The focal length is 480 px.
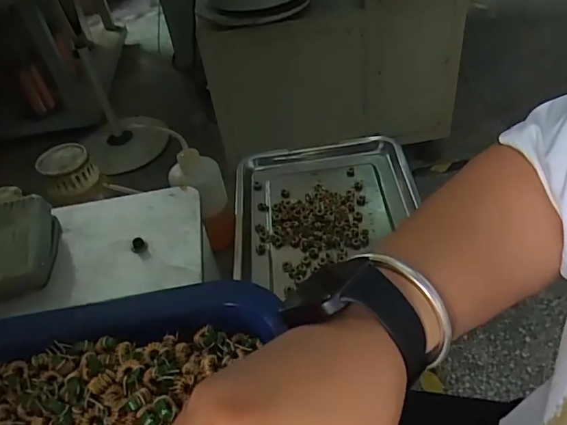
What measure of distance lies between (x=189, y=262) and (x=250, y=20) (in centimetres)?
107.6

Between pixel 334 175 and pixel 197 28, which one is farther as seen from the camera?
pixel 197 28

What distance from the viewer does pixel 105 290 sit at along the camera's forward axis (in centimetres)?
36.3

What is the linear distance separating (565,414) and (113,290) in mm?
296

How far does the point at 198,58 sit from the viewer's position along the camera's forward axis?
1.516m

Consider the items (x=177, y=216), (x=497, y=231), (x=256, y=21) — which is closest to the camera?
(x=497, y=231)

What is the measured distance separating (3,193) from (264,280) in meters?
0.345

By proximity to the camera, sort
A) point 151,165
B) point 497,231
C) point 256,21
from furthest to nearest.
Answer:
1. point 151,165
2. point 256,21
3. point 497,231

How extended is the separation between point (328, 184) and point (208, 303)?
0.542 metres

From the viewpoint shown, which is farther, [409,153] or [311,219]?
[409,153]

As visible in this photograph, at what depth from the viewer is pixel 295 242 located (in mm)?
732

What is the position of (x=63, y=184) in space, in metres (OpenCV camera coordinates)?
(-0.267, -0.034, 0.593)

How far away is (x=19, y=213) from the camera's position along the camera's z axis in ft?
1.277

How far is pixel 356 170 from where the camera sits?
0.837 metres

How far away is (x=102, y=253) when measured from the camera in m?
0.398

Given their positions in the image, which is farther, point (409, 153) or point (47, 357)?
point (409, 153)

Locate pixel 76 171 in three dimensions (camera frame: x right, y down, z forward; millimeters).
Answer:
(-250, -50, 592)

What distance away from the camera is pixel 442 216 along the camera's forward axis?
11.16 inches

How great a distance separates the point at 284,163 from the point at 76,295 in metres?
0.559

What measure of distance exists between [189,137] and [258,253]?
5.678ft

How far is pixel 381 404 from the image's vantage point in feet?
0.596

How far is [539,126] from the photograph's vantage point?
0.937 feet

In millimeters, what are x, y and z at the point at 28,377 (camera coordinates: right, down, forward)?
(-152, 98, 292)
